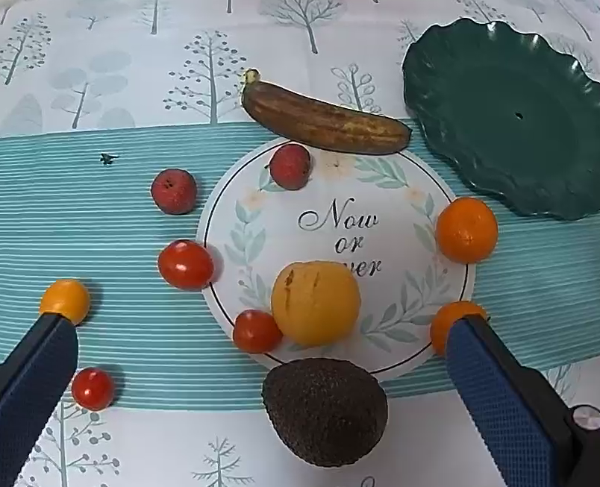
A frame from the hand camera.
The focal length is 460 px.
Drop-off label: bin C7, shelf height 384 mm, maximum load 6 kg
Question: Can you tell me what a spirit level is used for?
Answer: A spirit level is used to check whether a surface is perfectly horizontal or vertical.

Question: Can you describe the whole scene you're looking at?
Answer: I see a table covered with a cloth showing trees and a teal striped band, with a round printed design in the middle. Various fruits are spread around, including a browned banana, an avocado, tomatoes and some orange and yellow fruit. A dark green plate with a wavy rim sits at the upper right, and my gripper fingers show at the lower corners.

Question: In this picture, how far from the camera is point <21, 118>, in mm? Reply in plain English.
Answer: Maybe 365 millimetres.

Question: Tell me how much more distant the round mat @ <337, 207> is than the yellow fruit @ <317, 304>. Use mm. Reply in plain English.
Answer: Close to 86 millimetres.

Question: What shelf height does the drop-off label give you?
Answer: 384 mm

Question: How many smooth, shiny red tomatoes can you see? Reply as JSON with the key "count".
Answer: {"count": 3}

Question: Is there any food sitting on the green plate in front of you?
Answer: No, it's empty.

